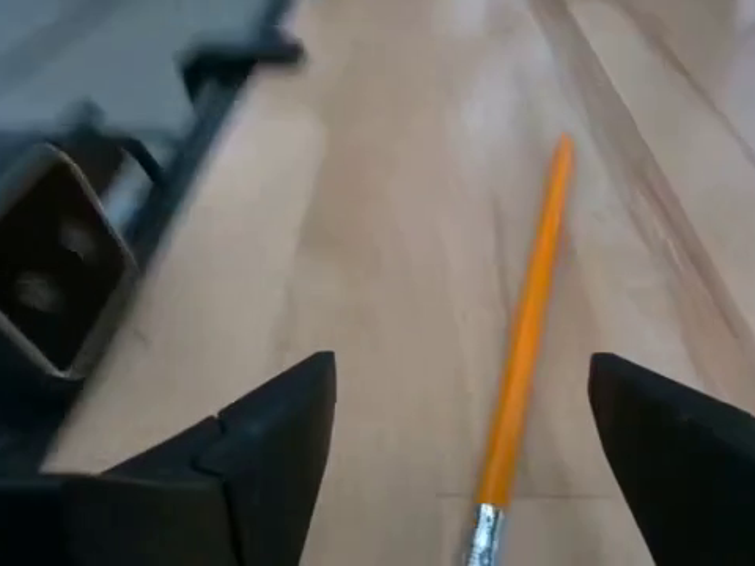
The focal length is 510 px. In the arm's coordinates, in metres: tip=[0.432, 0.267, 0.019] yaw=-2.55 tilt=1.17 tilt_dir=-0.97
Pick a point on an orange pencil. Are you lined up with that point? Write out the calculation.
Orange pencil: at (526, 340)
Going straight down, the gripper lands at: (458, 434)
Gap right in the image: about 0.021 m
Gap up in the image: about 0.028 m
Image right, in the arm's axes = (cos(yaw), sin(yaw)) = (cos(-2.55), sin(-2.55)) = (-0.830, -0.558)
Image up, in the arm's axes = (-sin(yaw), cos(yaw)) = (0.558, -0.830)
Move = gap right * image right + gap up * image up = 0.021 * (-0.830, -0.558) + 0.028 * (0.558, -0.830) = (-0.002, -0.035) m
Goal = tip + move = (0.432, 0.267) + (-0.002, -0.035) = (0.430, 0.232) m
Distance to move = sqrt((-0.002)^2 + (-0.035)^2) = 0.035 m
Lined up (within 0.02 m)? 0.035 >= 0.02, so no
